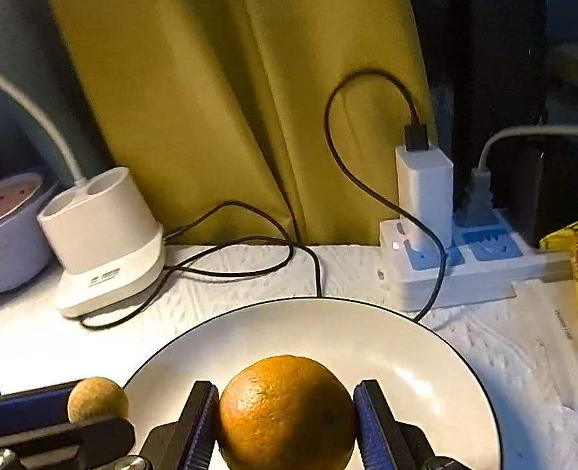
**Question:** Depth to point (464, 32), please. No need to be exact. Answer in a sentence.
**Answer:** Point (464, 32) has a depth from the camera of 252 mm.

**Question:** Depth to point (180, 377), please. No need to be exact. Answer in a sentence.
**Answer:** Point (180, 377) has a depth from the camera of 197 mm.

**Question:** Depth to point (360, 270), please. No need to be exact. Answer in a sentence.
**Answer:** Point (360, 270) has a depth from the camera of 283 mm.

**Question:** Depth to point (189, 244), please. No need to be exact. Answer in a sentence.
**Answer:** Point (189, 244) has a depth from the camera of 353 mm.

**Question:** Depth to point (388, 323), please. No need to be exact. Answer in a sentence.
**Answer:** Point (388, 323) has a depth from the camera of 195 mm.

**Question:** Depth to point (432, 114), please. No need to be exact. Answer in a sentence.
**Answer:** Point (432, 114) has a depth from the camera of 235 mm.

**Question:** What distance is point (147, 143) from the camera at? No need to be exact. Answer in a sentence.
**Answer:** The photo places point (147, 143) at a depth of 303 mm.

